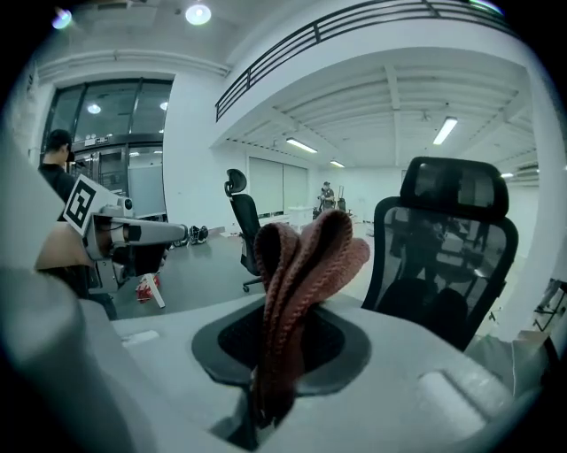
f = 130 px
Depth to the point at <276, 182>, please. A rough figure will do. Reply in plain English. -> Roughly 16 ft.
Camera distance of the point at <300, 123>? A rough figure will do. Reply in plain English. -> Somewhere near 8 ft.
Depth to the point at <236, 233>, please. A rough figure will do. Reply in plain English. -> It's roughly 12 ft from the lens.
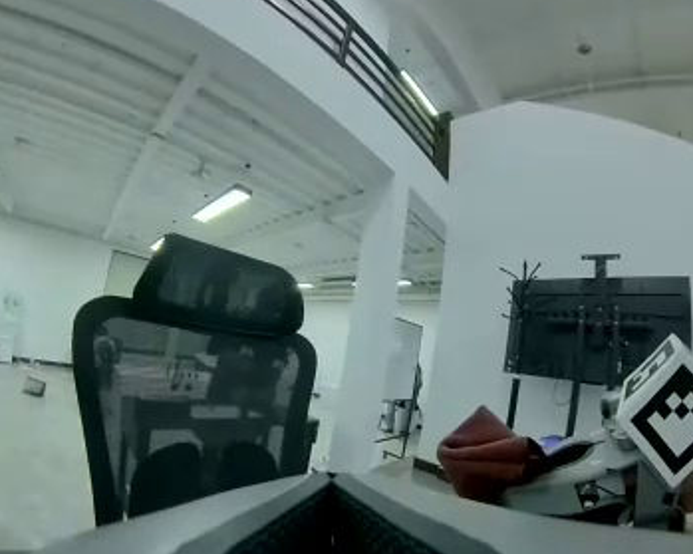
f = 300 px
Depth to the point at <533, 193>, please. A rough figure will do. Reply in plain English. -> Roughly 8 ft.
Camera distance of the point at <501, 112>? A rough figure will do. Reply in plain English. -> Somewhere near 9 ft.
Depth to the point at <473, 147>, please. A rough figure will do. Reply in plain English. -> It's roughly 10 ft from the lens.
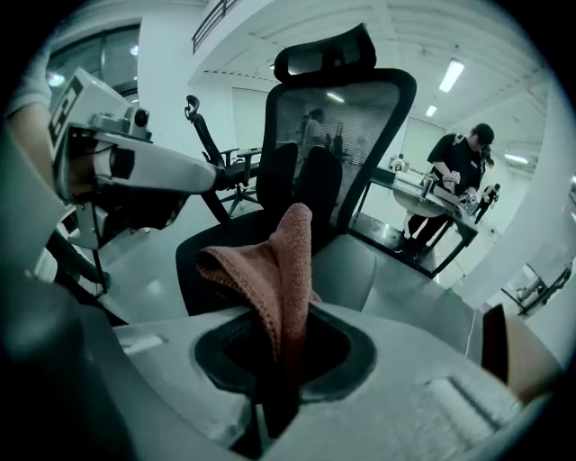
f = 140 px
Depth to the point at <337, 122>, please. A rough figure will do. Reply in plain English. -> Roughly 1 ft.
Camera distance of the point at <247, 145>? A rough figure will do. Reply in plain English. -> Somewhere near 13 ft.
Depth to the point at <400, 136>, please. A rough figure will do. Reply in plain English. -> It's roughly 12 ft from the lens.
